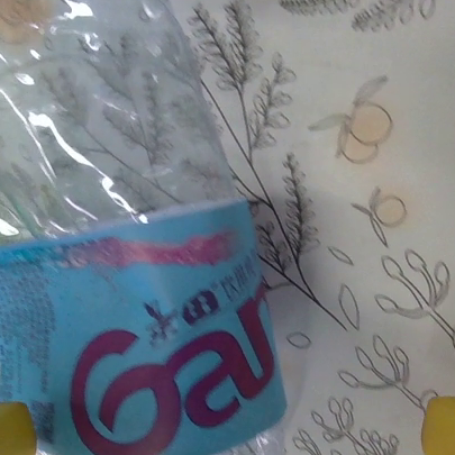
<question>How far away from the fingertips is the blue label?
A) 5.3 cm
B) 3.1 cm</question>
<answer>B)</answer>
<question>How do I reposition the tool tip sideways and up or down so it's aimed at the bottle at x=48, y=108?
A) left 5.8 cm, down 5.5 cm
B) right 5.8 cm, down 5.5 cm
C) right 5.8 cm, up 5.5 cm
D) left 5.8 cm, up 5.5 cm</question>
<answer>D)</answer>
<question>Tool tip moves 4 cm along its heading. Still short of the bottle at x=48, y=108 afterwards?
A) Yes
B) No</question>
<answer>A)</answer>
